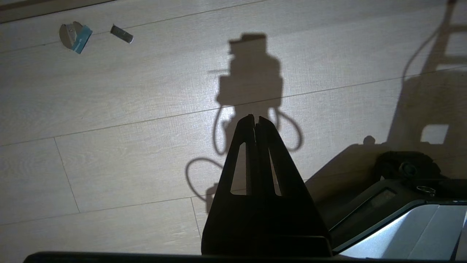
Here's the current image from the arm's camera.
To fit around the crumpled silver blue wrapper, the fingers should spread 6.1 centimeters.
